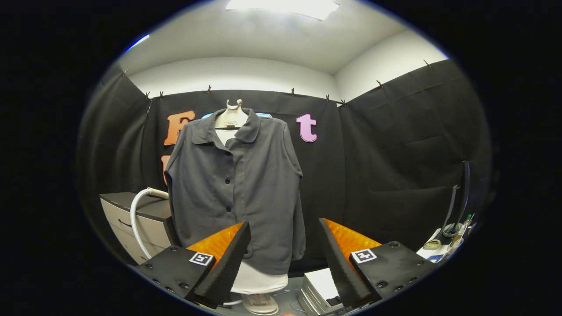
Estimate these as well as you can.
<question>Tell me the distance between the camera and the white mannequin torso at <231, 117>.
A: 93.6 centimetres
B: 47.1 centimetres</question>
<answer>B</answer>
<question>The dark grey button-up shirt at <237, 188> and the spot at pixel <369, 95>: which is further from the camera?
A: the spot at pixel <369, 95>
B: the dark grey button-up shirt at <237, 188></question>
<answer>A</answer>
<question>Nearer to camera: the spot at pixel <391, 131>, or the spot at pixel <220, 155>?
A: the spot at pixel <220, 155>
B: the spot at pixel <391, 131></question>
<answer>A</answer>
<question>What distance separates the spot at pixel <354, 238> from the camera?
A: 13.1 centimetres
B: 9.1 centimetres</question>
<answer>B</answer>
